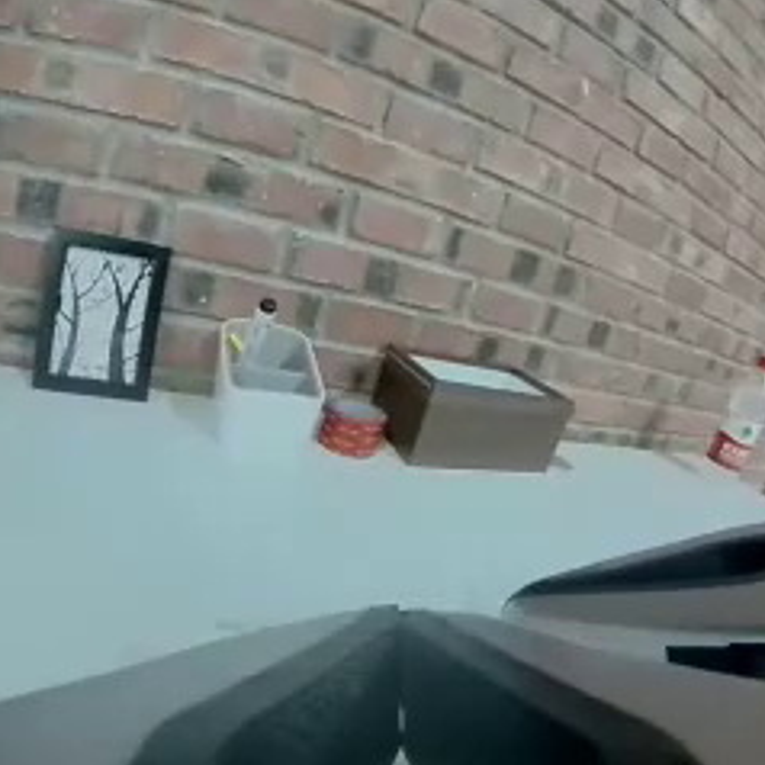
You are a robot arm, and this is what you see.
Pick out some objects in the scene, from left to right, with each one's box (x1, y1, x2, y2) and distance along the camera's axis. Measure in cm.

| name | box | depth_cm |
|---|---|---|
| black picture frame | [32, 231, 170, 402] | 40.2 |
| white pen holder | [215, 318, 325, 460] | 41.1 |
| red tape roll | [318, 399, 386, 460] | 46.9 |
| brown tissue box | [373, 347, 572, 472] | 47.9 |

